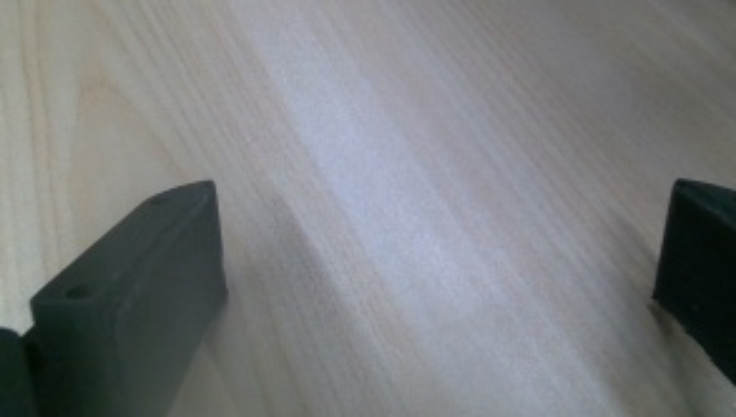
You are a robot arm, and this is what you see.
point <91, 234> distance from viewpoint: 112 mm
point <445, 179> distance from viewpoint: 112 mm
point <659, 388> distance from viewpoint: 93 mm
